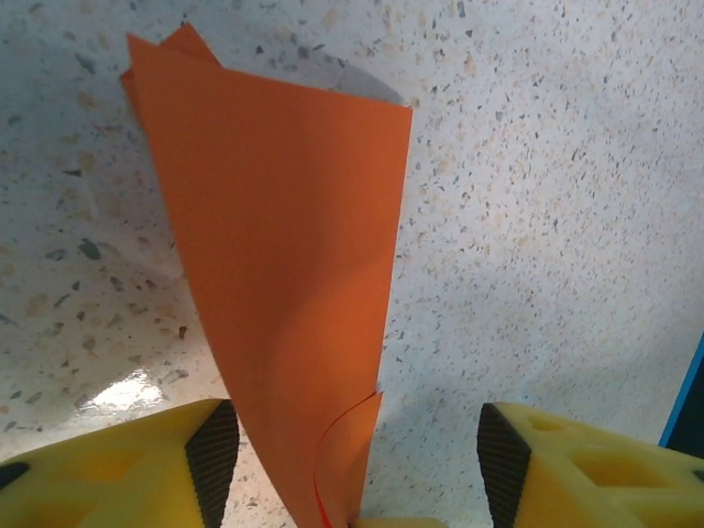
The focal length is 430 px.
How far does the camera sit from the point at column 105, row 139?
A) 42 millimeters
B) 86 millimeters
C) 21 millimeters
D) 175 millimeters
B)

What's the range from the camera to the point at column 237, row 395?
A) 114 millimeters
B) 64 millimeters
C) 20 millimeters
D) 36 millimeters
A)

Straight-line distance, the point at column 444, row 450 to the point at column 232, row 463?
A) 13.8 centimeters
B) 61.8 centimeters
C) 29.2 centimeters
A)

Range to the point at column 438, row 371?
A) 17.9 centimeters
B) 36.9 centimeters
A)

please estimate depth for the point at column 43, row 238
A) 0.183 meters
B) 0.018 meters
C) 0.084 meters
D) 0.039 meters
C)

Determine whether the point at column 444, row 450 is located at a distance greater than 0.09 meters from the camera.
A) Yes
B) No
A)

